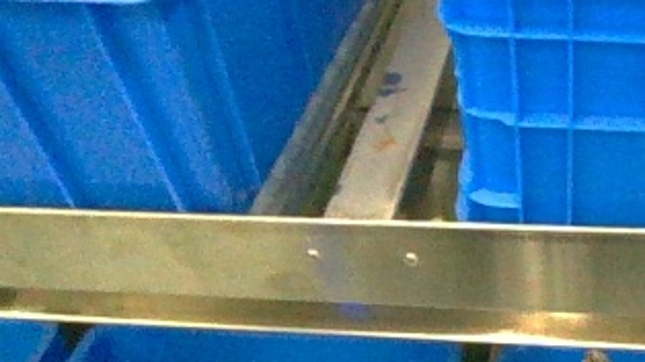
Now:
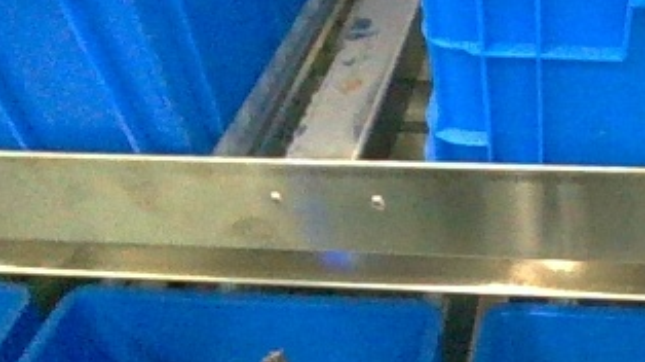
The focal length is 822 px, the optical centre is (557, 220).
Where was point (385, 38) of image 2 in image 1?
[415, 91]
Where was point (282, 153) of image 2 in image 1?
[320, 212]
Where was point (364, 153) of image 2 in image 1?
[399, 210]
